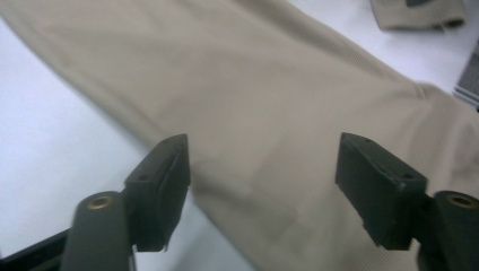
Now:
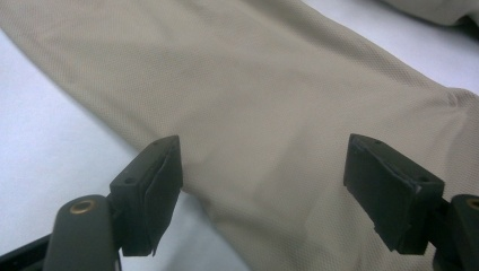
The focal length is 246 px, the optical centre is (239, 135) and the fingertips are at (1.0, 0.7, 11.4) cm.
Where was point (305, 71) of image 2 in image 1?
[287, 64]
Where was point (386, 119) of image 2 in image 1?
[360, 109]
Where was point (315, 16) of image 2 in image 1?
[299, 15]
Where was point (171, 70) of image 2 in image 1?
[163, 60]
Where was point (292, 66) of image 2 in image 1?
[275, 59]
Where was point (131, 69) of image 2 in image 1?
[126, 58]
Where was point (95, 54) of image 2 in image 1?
[91, 43]
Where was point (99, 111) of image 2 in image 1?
[94, 94]
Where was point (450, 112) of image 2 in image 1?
[417, 103]
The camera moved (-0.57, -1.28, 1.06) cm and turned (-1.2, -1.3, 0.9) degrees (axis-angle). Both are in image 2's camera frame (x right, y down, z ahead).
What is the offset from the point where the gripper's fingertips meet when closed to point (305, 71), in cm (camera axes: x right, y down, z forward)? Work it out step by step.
Same point in image 1: (287, 64)
Lens distortion: small
Corrected for the turn = (287, 64) rotated by (1.2, 1.3, -0.9) degrees = (292, 57)
Parallax in y = 57 - 71 = -14 px
Pixels from centre = 57 - 135 = -78 px
Depth = (focal length * move down - pixels from centre * move ahead) / parallax = (246 * (-1.28) - (-78) * 1.06) / (-14) = (-314.88 - (-82.68)) / (-14) = -232.2 / (-14) = 16.6 cm
Right of the camera = (x - centre x) * depth / focal length = (305 - 239) * 16.6 / 246 = 4.5 cm
Down from the camera = (y - centre y) * depth / focal length = (71 - 135) * 16.6 / 246 = -4.3 cm
Offset = (right, down, depth) - fingertips = (4.5, -4.3, 16.6) - (1.0, 0.7, 11.4) = (3.5, -5.0, 5.2) cm
If I closed now, would that point be between the fingertips? no
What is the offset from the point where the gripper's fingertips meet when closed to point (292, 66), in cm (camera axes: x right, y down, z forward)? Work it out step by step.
Same point in image 1: (275, 59)
Lens distortion: small
Corrected for the turn = (275, 59) rotated by (1.2, 1.3, -0.9) degrees = (280, 52)
Parallax in y = 52 - 66 = -14 px
Pixels from centre = 52 - 135 = -83 px
Depth = (focal length * move down - pixels from centre * move ahead) / parallax = (246 * (-1.28) - (-83) * 1.06) / (-14) = (-314.88 - (-87.98)) / (-14) = -226.9 / (-14) = 16.2 cm
Right of the camera = (x - centre x) * depth / focal length = (292 - 239) * 16.2 / 246 = 3.5 cm
Down from the camera = (y - centre y) * depth / focal length = (66 - 135) * 16.2 / 246 = -4.5 cm
Offset = (right, down, depth) - fingertips = (3.5, -4.5, 16.2) - (1.0, 0.7, 11.4) = (2.5, -5.2, 4.8) cm
If I closed now, would that point be between the fingertips? no
